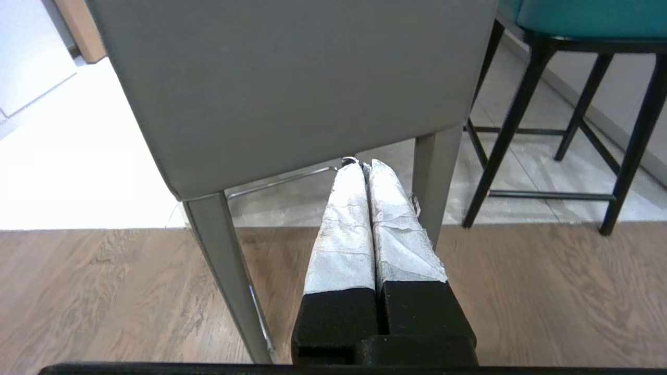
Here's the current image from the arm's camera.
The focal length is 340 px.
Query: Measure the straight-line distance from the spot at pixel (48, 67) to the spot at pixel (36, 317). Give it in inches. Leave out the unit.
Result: 58.4
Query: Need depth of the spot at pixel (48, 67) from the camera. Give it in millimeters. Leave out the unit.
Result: 1726
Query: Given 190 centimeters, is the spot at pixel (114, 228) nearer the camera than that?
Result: yes
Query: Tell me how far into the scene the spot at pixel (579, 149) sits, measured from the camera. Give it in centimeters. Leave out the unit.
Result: 131.2
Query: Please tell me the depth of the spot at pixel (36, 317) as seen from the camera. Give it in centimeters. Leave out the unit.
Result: 84.8
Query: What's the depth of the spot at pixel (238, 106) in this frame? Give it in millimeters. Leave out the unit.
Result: 317
